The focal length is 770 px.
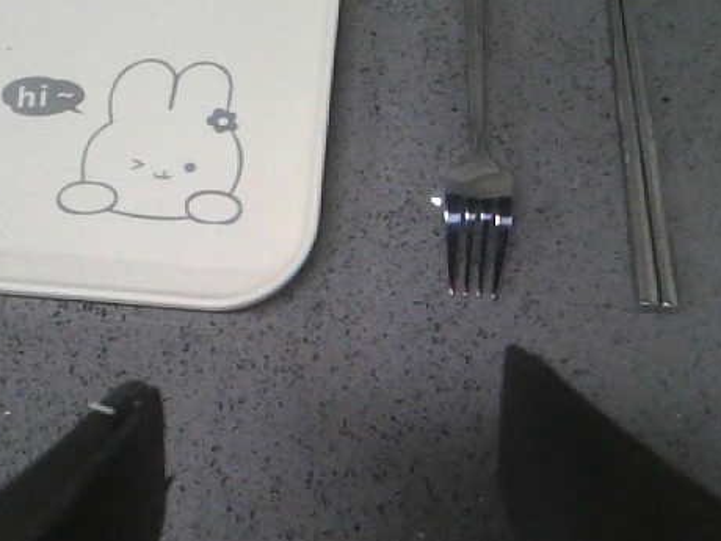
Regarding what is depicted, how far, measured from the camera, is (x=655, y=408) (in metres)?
0.260

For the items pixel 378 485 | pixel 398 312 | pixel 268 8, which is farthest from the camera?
pixel 268 8

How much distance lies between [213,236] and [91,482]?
194mm

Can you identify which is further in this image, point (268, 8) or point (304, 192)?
point (268, 8)

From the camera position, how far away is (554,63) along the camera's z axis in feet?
1.016

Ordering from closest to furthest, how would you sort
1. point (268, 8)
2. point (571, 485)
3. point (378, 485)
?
point (571, 485)
point (378, 485)
point (268, 8)

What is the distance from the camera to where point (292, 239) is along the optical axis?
274 mm

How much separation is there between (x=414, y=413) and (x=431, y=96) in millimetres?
124

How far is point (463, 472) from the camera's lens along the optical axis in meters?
0.250

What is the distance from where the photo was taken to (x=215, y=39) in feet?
1.005

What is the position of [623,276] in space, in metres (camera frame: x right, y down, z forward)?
(0.091, 0.002, 0.277)

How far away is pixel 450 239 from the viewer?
0.276 m

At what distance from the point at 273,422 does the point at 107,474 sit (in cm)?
16.5

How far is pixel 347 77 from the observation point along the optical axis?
0.303m

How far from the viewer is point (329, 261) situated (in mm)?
274

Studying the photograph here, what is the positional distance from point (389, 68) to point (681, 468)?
0.175m

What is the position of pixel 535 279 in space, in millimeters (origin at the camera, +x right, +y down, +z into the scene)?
(61, 3, 275)

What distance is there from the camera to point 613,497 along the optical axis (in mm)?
83

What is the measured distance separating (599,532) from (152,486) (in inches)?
2.32

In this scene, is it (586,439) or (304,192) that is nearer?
(586,439)

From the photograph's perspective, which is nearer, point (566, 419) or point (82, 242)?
point (566, 419)

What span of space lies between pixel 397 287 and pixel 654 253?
0.091 m

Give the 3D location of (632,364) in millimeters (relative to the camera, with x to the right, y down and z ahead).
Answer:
(90, 31, 265)
